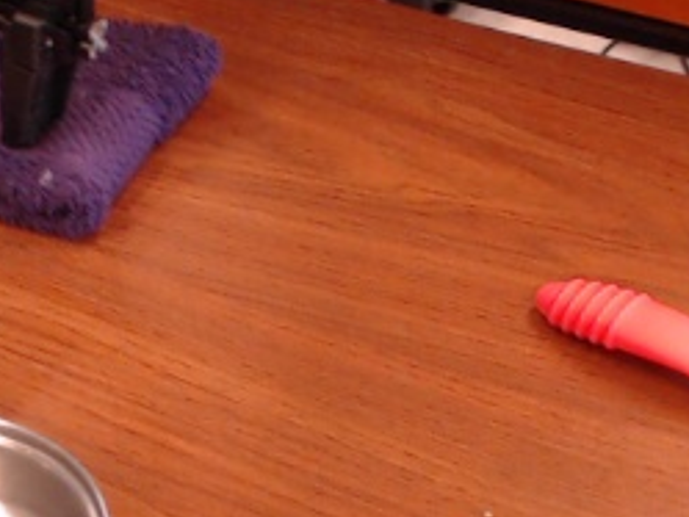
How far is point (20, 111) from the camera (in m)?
0.55
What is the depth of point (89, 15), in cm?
52.7
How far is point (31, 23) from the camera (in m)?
0.52
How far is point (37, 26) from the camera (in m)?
0.52
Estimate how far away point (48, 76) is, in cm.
53.4
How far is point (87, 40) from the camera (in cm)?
52.8
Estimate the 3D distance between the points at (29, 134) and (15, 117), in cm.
0.7
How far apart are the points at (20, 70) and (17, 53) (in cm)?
0.6
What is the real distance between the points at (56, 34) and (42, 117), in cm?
3.0
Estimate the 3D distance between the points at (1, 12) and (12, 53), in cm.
1.5
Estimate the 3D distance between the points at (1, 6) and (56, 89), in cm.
3.7
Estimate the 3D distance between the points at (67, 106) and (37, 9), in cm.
4.8
